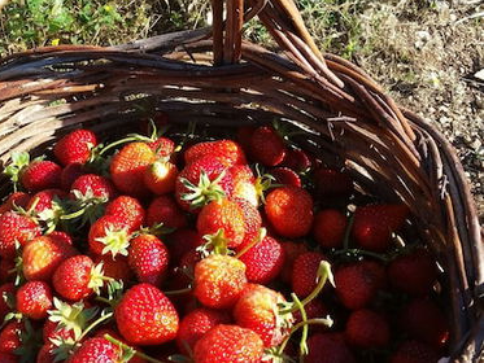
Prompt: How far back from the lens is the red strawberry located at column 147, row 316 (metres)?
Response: 0.514 m.

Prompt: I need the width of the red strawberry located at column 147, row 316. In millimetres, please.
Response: 28 mm.

